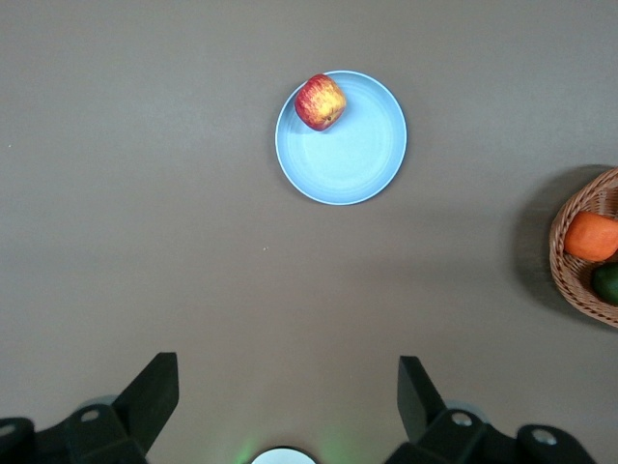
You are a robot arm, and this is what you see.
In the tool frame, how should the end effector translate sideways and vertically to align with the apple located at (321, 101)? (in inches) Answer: 0.9 inches to the right / 8.5 inches up
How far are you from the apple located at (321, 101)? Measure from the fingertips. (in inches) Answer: 16.8 inches
